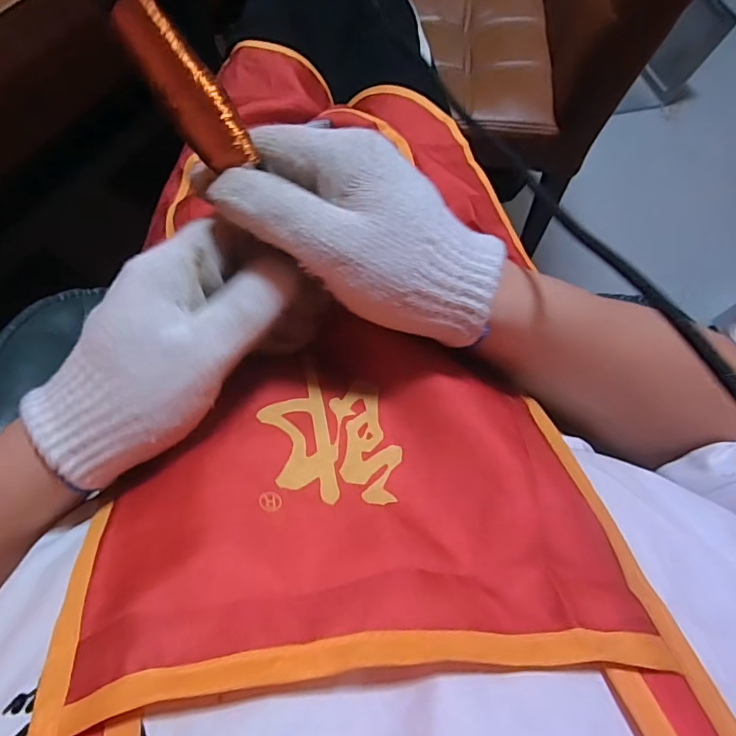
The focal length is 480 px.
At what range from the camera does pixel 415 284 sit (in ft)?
0.689

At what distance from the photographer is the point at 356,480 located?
8.63 inches

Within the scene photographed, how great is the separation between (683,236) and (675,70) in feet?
1.587

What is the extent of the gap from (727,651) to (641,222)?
175.5 cm

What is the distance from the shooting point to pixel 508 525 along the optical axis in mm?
204

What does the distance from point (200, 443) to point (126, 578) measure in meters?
0.069

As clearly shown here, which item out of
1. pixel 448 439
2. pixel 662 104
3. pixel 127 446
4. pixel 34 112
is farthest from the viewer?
pixel 662 104

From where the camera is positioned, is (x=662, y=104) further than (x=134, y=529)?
Yes

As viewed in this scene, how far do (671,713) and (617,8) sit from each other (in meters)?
0.759

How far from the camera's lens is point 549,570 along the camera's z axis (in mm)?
192

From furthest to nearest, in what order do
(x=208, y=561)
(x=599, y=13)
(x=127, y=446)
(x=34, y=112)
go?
(x=34, y=112) → (x=599, y=13) → (x=127, y=446) → (x=208, y=561)

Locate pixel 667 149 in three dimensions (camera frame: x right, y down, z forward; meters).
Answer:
(0.863, -0.641, 1.503)

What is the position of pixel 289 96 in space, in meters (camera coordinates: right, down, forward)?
(-0.087, -0.288, 0.503)

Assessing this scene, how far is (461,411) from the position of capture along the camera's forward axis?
239 mm

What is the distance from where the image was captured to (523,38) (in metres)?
0.837

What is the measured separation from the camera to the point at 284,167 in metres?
0.214

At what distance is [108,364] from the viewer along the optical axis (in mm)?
195

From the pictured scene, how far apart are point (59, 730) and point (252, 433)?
125 mm

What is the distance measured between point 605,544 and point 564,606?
34 millimetres

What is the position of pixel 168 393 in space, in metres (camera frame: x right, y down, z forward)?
(-0.086, 0.011, 0.200)

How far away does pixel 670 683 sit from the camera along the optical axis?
0.544 feet

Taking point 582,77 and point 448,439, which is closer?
point 448,439
